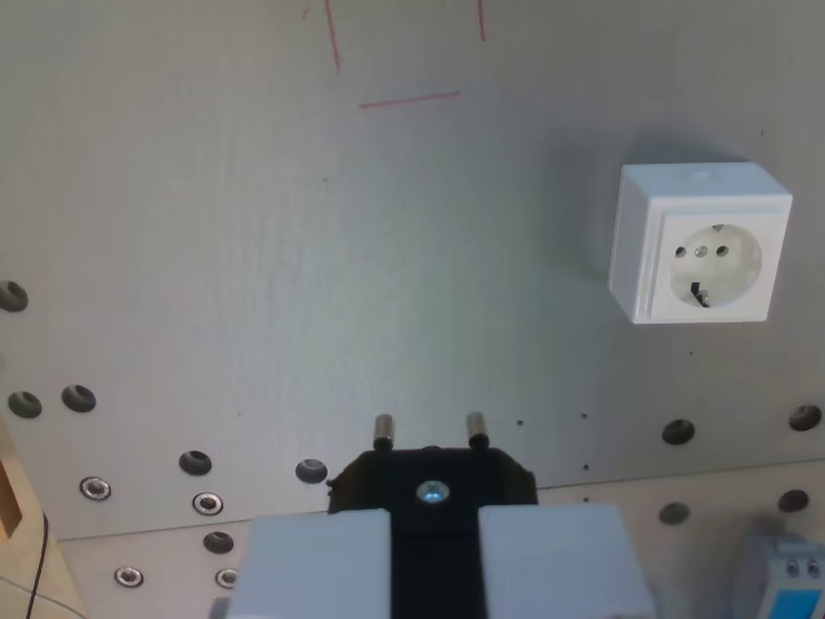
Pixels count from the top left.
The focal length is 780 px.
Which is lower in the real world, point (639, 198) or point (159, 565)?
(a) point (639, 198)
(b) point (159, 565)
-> b
